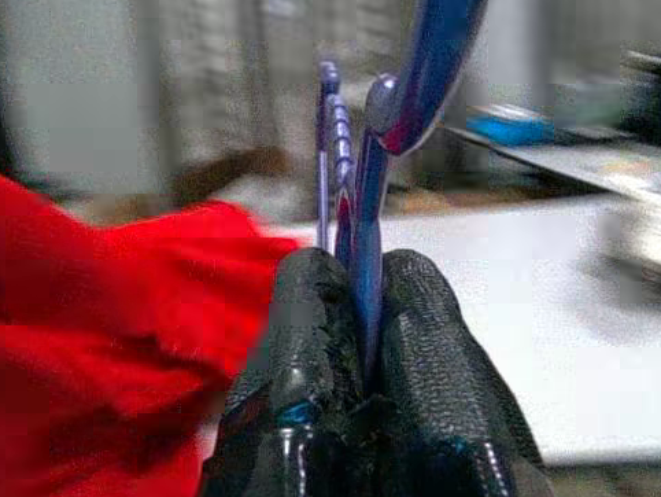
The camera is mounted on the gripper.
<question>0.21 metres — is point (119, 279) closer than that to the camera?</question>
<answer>No</answer>
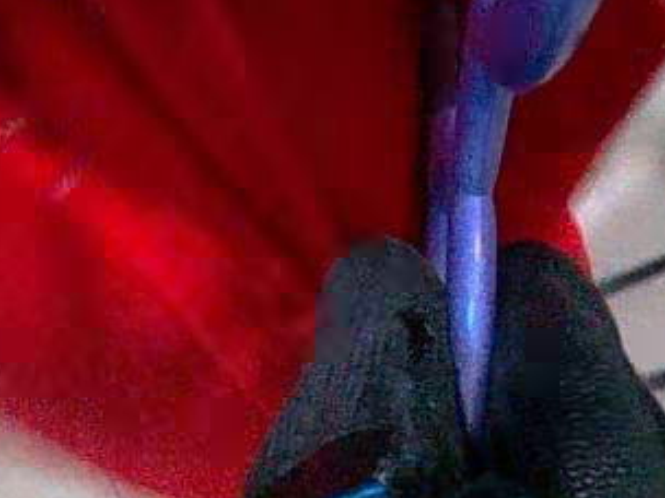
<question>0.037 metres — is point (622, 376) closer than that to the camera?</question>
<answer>No</answer>
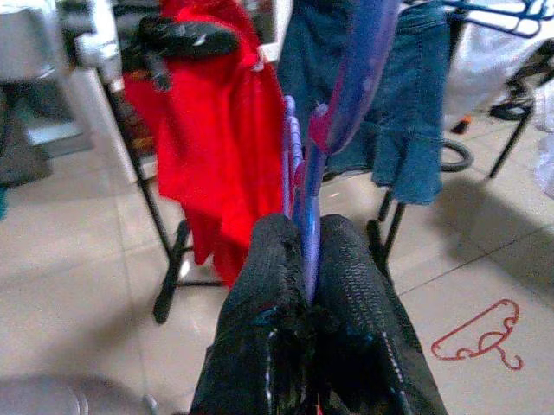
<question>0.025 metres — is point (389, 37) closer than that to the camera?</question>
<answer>No</answer>
